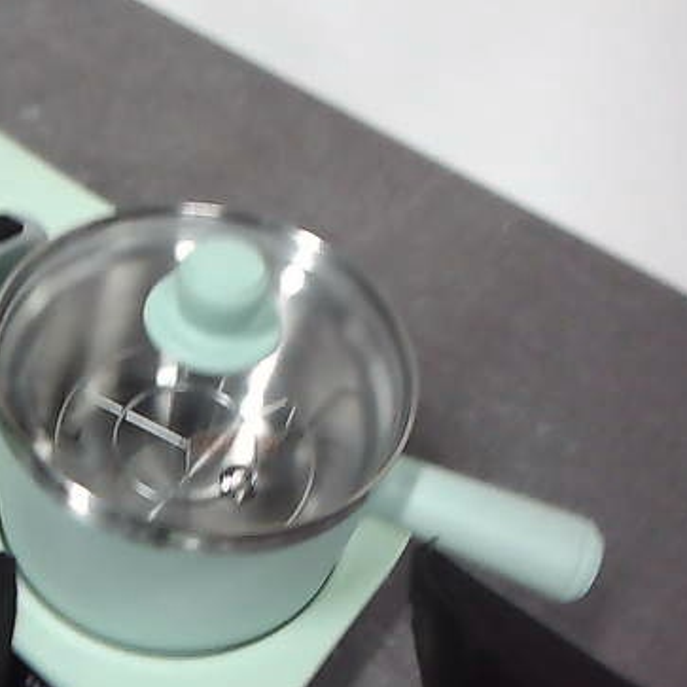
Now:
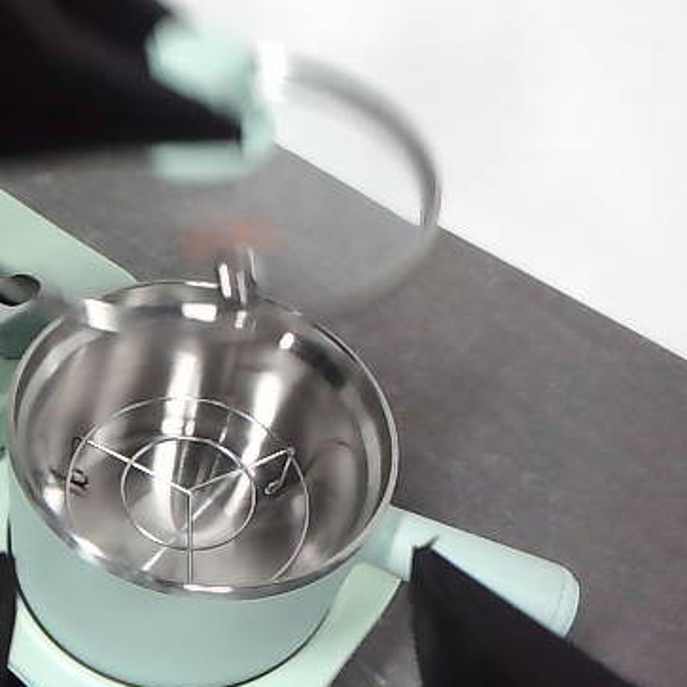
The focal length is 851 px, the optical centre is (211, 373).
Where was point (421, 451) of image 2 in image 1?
[431, 402]
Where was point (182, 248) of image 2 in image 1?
[181, 190]
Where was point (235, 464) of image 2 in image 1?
[234, 416]
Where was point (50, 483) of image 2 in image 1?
[38, 436]
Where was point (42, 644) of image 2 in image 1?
[32, 606]
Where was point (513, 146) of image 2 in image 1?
[530, 80]
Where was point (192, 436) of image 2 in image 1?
[187, 387]
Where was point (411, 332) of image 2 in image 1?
[421, 278]
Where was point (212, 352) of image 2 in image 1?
hidden
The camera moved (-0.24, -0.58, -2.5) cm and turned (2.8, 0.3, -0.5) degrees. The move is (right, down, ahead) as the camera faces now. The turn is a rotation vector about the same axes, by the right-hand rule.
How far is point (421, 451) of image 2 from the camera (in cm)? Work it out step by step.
In image 1: (431, 402)
Lens distortion: small
Corrected for the turn = (431, 402) rotated by (-2.8, -0.3, 0.5) degrees = (426, 446)
Parallax in x = 426 - 421 = 5 px, too small to triangulate
Depth by eye ~ 53.3 cm
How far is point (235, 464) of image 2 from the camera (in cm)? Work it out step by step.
In image 1: (234, 416)
Lens distortion: small
Corrected for the turn = (234, 416) rotated by (-2.8, -0.3, 0.5) degrees = (229, 458)
Parallax in x = 229 - 235 = -6 px, too small to triangulate
Depth by eye ~ 39.5 cm
